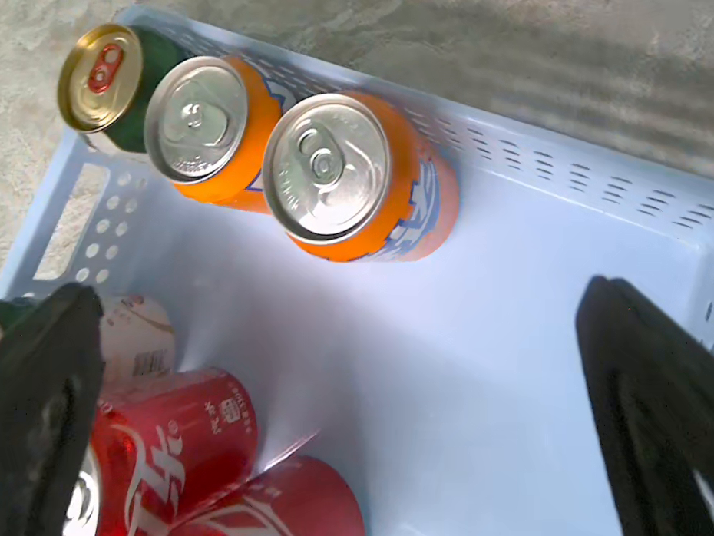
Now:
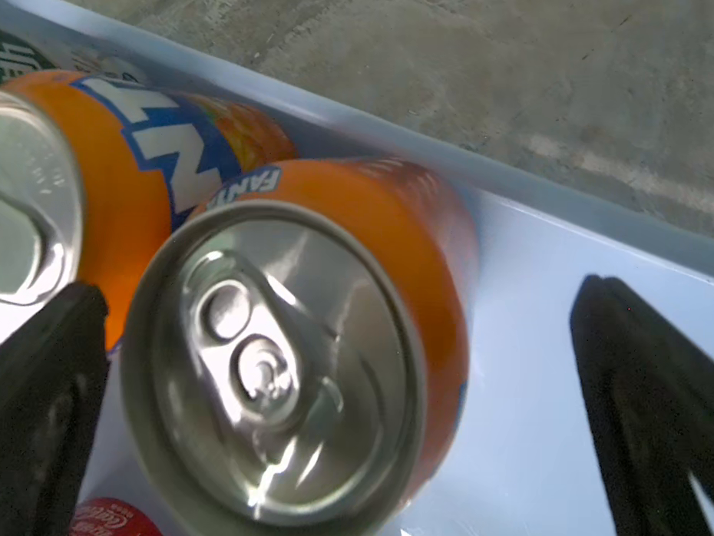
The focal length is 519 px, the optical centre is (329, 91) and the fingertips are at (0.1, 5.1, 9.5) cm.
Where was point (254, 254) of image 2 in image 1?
[324, 119]
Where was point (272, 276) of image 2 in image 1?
[331, 127]
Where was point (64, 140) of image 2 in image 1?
[241, 79]
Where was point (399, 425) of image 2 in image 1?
[381, 184]
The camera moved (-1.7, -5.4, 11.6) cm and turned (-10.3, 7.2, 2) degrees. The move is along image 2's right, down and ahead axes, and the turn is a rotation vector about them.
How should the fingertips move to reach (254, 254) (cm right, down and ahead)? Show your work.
Match in image 1: (324, 119)
Lens distortion: small
Corrected for the turn = (324, 119) rotated by (10.3, -7.2, -2) degrees = (257, 26)
Parallax in y = 26 − 254 = -228 px
Pixels from centre = 26 − 91 = -65 px
Depth = (focal length × move down − pixels from centre × move ahead) / parallax = (519 × (-5.4) − (-65) × 11.6) / (-228) = (-2802.6 − (-754)) / (-228) = -2048.6 / (-228) = 9.0 cm
Right of the camera ≈ -1.3 cm
Down from the camera ≈ 2.6 cm
Offset = (right, down, depth) − fingertips = (-1.3, 2.6, 9.0) − (0.1, 5.1, 9.5) = (-1.4, -2.5, -0.5) cm
Between the fingers? no
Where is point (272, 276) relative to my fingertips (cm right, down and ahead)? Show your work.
Match in image 1: (331, 127)
Lens distortion: small
Corrected for the turn = (331, 127) rotated by (10.3, -7.2, -2) degrees = (265, 34)
Parallax in y = 34 − 276 = -242 px
Pixels from centre = 34 − 91 = -57 px
Depth = (focal length × move down − pixels from centre × move ahead) / parallax = (519 × (-5.4) − (-57) × 11.6) / (-242) = (-2802.6 − (-661.2)) / (-242) = -2141.4 / (-242) = 8.8 cm
Right of the camera ≈ -1.0 cm
Down from the camera ≈ 2.9 cm
Offset = (right, down, depth) − fingertips = (-1.0, 2.9, 8.8) − (0.1, 5.1, 9.5) = (-1.1, -2.2, -0.7) cm
Between the fingers? no
